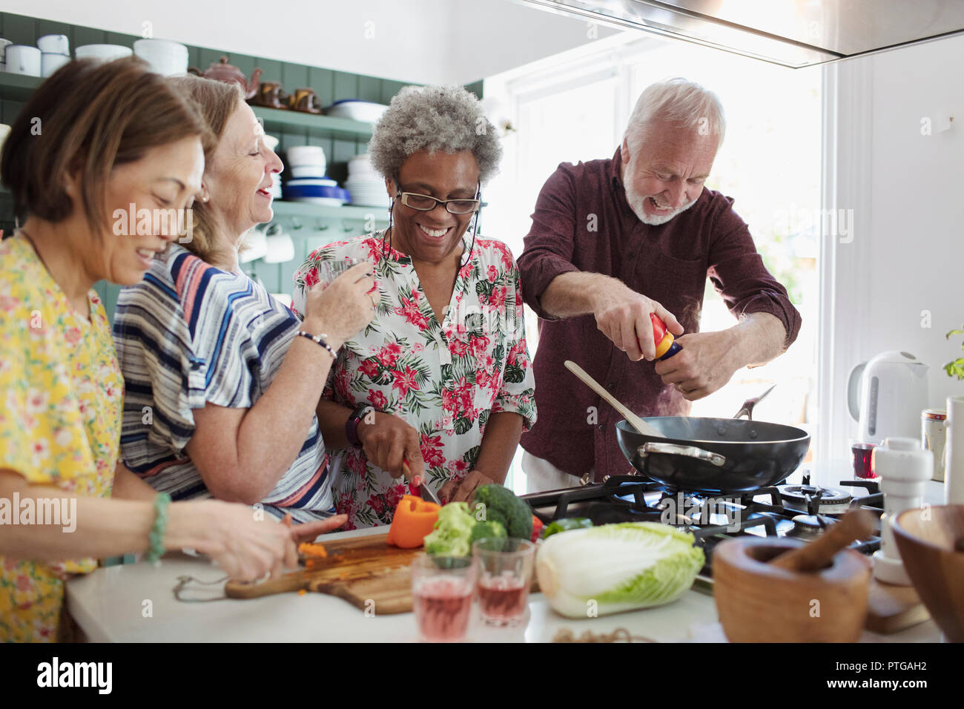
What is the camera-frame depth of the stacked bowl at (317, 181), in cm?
361.3
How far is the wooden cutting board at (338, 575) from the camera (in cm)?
106.8
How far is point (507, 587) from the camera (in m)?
0.943
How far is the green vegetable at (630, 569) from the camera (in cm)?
98.0
